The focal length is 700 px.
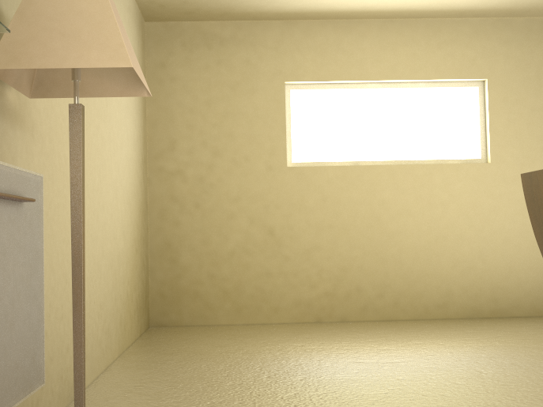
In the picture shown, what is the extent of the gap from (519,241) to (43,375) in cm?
594

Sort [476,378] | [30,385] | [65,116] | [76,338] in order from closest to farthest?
1. [30,385]
2. [76,338]
3. [65,116]
4. [476,378]

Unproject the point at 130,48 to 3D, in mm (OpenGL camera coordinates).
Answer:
(-535, 589, -2665)

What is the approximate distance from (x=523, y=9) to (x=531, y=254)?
2.39m

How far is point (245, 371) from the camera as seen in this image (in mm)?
4465

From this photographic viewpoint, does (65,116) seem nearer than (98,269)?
Yes

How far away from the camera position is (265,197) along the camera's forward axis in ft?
22.6

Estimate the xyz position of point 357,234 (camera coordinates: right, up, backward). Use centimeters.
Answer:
(85, -30, -689)

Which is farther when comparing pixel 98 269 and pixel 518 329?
pixel 518 329

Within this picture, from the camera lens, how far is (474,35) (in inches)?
277

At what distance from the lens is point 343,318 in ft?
22.5

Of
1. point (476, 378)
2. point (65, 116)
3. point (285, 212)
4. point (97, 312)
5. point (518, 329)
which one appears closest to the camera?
point (65, 116)

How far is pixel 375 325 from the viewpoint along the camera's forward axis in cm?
652

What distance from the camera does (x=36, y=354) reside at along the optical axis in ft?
5.91

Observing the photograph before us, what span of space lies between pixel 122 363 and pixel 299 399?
66.1 inches

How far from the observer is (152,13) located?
666cm

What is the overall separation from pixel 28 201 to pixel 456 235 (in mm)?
5792

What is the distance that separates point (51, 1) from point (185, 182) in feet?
14.4

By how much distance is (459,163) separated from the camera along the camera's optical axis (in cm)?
706

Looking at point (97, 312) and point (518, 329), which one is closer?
point (97, 312)

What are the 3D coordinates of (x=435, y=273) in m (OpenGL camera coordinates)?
(1.62, -0.69, -6.90)

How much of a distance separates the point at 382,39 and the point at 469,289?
8.60ft

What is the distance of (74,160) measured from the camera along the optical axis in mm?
2584
